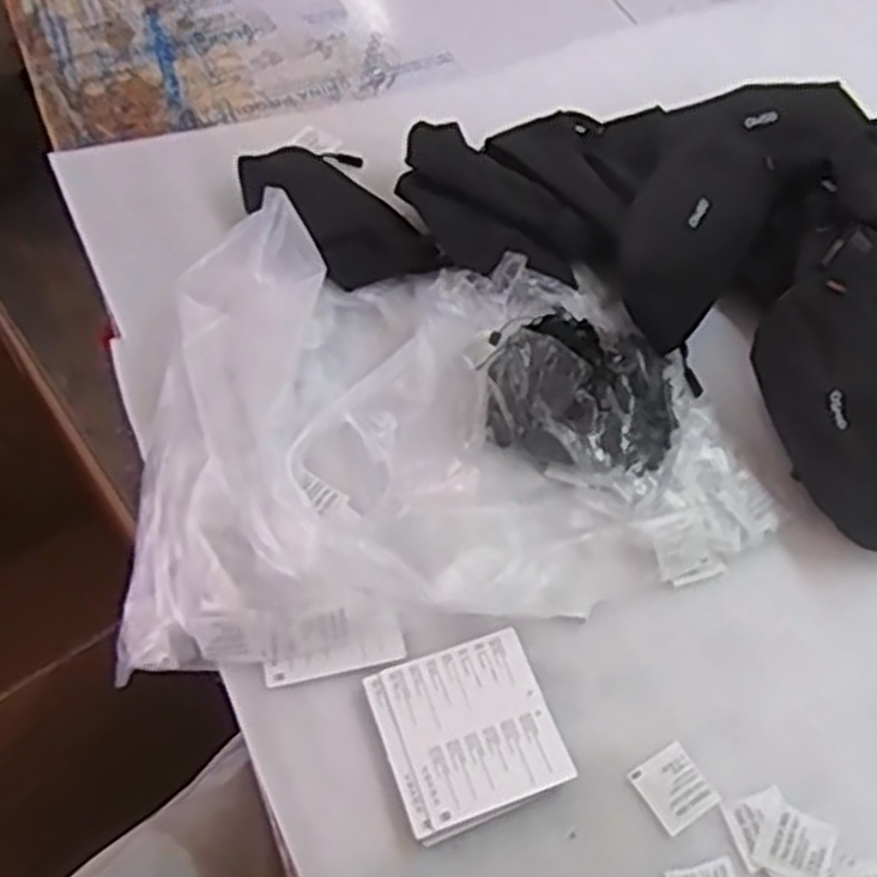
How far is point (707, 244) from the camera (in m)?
0.714
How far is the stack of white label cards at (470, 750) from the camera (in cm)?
56.9
